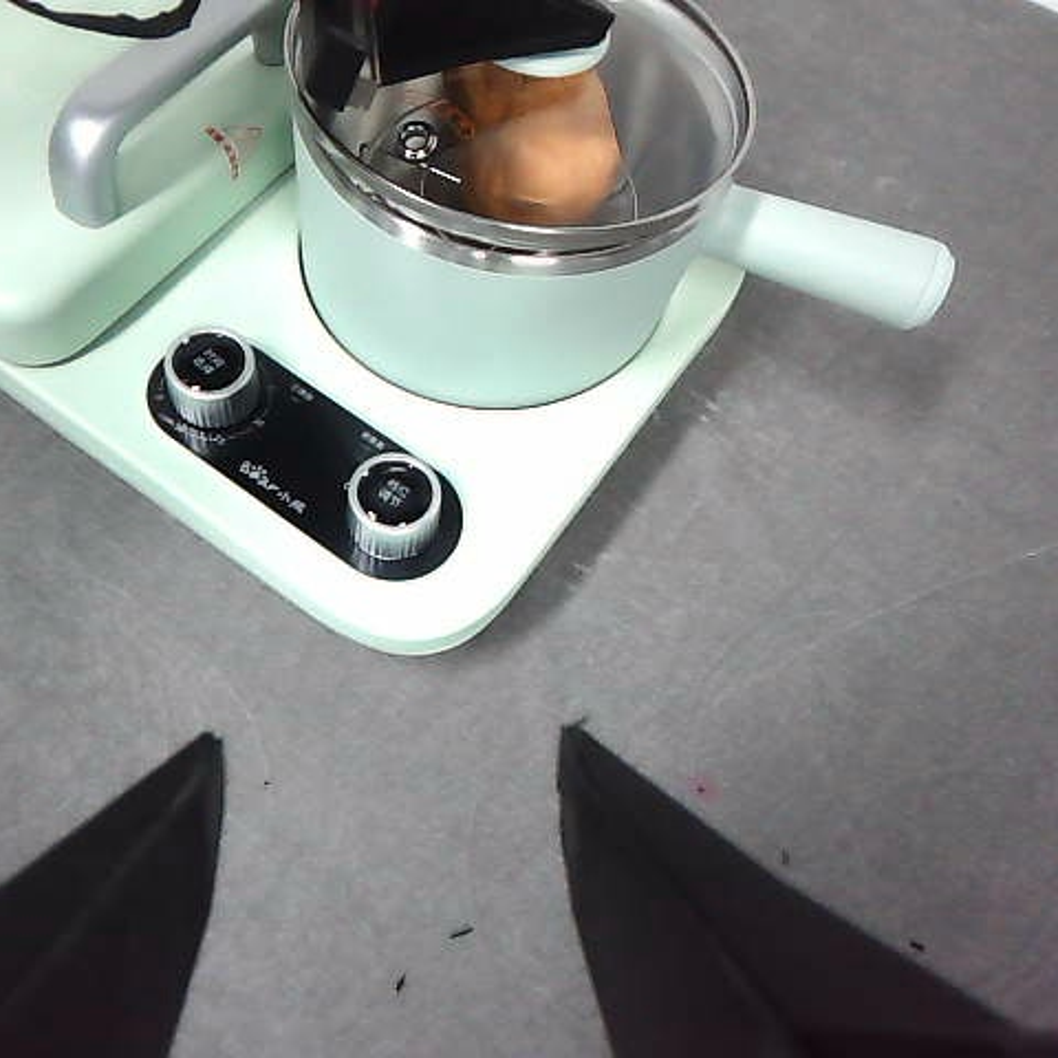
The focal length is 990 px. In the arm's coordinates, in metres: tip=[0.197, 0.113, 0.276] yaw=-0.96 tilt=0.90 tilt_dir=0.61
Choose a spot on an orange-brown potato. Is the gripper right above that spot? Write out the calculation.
Orange-brown potato: at (536, 137)
Spot straight below the gripper: (378, 989)
Error right in the picture ≈ 0.049 m
Error up in the picture ≈ 0.249 m
Picture right, in the arm's axes = (cos(yaw), sin(yaw)) = (cos(-0.96), sin(-0.96)) = (0.574, -0.819)
Picture up, in the arm's axes = (-sin(yaw), cos(yaw)) = (0.819, 0.574)
Move = error right · picture right + error up · picture up = 0.049 · (0.574, -0.819) + 0.249 · (0.819, 0.574) = (0.232, 0.103) m
New position = tip + move = (0.197, 0.113) + (0.232, 0.103) = (0.429, 0.216) m
Distance to move = √(0.232² + 0.103²) = 0.254 m
Lined up (within 0.02 m)? 0.254 ≥ 0.02, so no
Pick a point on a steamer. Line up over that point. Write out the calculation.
Steamer: at (514, 309)
Spot straight below the gripper: (378, 989)
Error right in the picture ≈ 0.041 m
Error up in the picture ≈ 0.189 m
Picture right, in the arm's axes = (cos(yaw), sin(yaw)) = (cos(-0.96), sin(-0.96)) = (0.574, -0.819)
Picture up, in the arm's axes = (-sin(yaw), cos(yaw)) = (0.819, 0.574)
Move = error right · picture right + error up · picture up = 0.041 · (0.574, -0.819) + 0.189 · (0.819, 0.574) = (0.178, 0.075) m
New position = tip + move = (0.197, 0.113) + (0.178, 0.075) = (0.375, 0.188) m
Distance to move = √(0.178² + 0.075²) = 0.193 m
Lined up already (within 0.02 m)? 0.193 ≥ 0.02, so no
